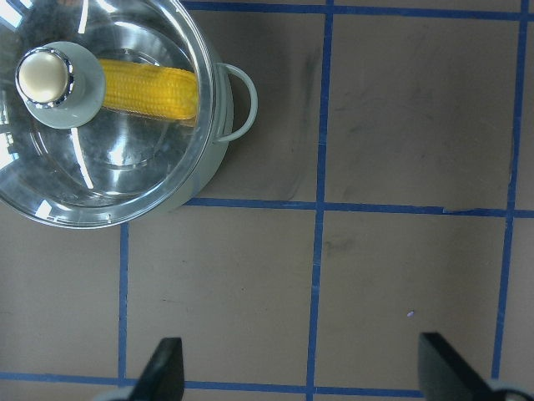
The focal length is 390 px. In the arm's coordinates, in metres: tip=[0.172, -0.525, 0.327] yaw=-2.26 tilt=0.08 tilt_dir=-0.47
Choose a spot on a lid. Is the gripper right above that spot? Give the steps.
Lid: pixel (126, 159)
Where the gripper would land: (284, 243)
Offset right in the image ≈ -0.175 m
Offset up in the image ≈ 0.103 m
Image right, in the arm's axes = (cos(yaw), sin(yaw)) = (cos(-2.26), sin(-2.26)) = (-0.636, -0.772)
Image up, in the arm's axes = (-sin(yaw), cos(yaw)) = (0.772, -0.636)
Move = offset right × image right + offset up × image up = -0.175 × (-0.636, -0.772) + 0.103 × (0.772, -0.636) = (0.191, 0.070) m
Target = tip + move = (0.172, -0.525) + (0.191, 0.070) = (0.363, -0.455) m
Length of the move = √(0.191² + 0.070²) = 0.203 m
Lined up (within 0.02 m)? 0.203 ≥ 0.02, so no
